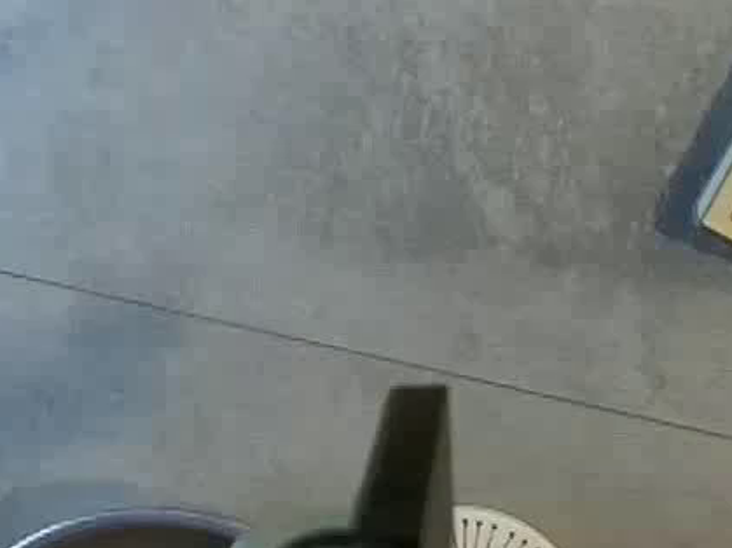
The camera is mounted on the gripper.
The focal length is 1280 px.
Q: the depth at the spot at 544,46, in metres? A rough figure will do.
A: Approximately 0.50m.
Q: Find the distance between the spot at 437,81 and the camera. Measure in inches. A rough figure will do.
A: That's 20in.
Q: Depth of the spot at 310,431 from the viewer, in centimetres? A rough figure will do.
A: That's 55cm.
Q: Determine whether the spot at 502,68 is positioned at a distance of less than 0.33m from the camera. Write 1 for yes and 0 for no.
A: 0
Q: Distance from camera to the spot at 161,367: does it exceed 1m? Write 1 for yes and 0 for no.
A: 0
